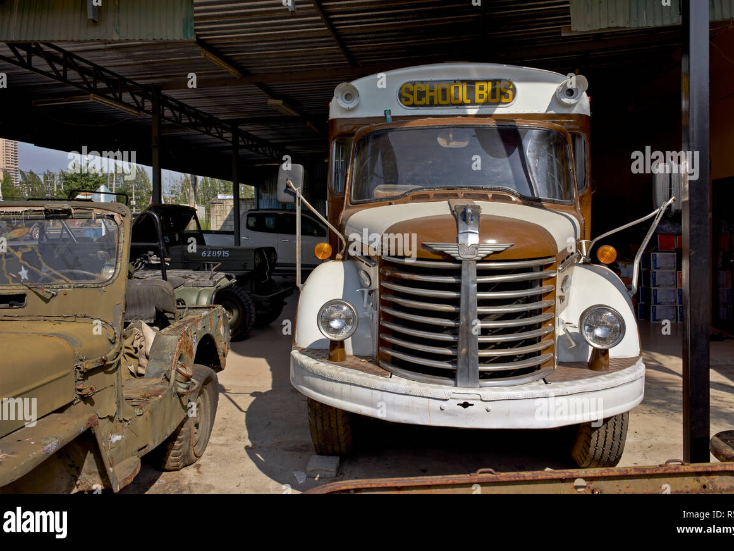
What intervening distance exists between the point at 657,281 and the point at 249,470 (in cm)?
881

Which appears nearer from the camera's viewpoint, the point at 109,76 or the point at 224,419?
the point at 224,419

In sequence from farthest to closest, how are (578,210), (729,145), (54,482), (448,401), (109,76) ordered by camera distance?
(109,76), (729,145), (578,210), (448,401), (54,482)

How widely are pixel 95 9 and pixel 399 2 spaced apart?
3.85 m

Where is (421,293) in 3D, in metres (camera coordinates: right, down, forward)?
(0.33, 0.11, 3.28)

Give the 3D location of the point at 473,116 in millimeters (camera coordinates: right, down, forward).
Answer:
(916, -1371, 4691)

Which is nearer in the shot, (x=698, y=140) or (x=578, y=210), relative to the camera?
(x=698, y=140)

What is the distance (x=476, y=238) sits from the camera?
3.20 m

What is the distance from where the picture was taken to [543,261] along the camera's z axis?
3322mm

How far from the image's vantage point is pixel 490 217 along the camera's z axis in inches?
137

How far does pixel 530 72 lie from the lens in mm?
4711

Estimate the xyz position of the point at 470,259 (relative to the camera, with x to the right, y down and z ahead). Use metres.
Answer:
(0.61, -0.09, 3.18)

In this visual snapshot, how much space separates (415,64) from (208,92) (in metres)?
5.57

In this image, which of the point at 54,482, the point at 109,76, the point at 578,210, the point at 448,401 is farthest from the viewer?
the point at 109,76

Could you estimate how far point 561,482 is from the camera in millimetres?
2139

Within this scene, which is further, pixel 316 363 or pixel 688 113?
pixel 316 363

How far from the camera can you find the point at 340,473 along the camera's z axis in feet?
13.2

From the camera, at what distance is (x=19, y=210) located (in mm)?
3462

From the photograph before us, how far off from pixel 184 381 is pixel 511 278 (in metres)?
2.38

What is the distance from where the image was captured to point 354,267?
4149mm

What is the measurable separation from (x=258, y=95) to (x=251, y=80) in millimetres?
2508

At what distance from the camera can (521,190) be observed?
435 centimetres

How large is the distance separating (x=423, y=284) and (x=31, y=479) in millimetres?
2208
